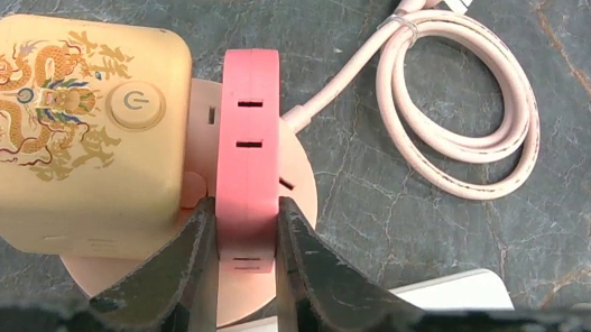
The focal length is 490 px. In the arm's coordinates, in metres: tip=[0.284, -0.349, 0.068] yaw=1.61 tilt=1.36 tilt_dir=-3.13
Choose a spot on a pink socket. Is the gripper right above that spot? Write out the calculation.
Pink socket: pixel (250, 143)
Going straight down, the gripper lands at: (248, 210)
Gap right in the image ≈ -0.003 m
Gap up in the image ≈ 0.009 m
Image right, in the arm's axes = (cos(yaw), sin(yaw)) = (cos(1.61), sin(1.61)) = (-0.039, 0.999)
Image up, in the arm's axes = (-sin(yaw), cos(yaw)) = (-0.999, -0.039)
Move = gap right × image right + gap up × image up = -0.003 × (-0.039, 0.999) + 0.009 × (-0.999, -0.039) = (-0.009, -0.003) m
Target = tip + move = (0.284, -0.349) + (-0.009, -0.003) = (0.275, -0.352) m
Distance to move = √((-0.009)² + (-0.003)²) = 0.009 m
Lined up (within 0.02 m)? 0.009 < 0.02, so yes
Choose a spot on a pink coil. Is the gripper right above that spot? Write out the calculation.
Pink coil: pixel (520, 110)
Going straight down, the gripper lands at: (248, 210)
Gap right in the image ≈ 0.149 m
Gap up in the image ≈ 0.079 m
Image right, in the arm's axes = (cos(yaw), sin(yaw)) = (cos(1.61), sin(1.61)) = (-0.039, 0.999)
Image up, in the arm's axes = (-sin(yaw), cos(yaw)) = (-0.999, -0.039)
Move = gap right × image right + gap up × image up = 0.149 × (-0.039, 0.999) + 0.079 × (-0.999, -0.039) = (-0.085, 0.146) m
Target = tip + move = (0.284, -0.349) + (-0.085, 0.146) = (0.199, -0.203) m
Distance to move = √((-0.085)² + 0.146²) = 0.169 m
Lined up (within 0.02 m)? 0.169 ≥ 0.02, so no
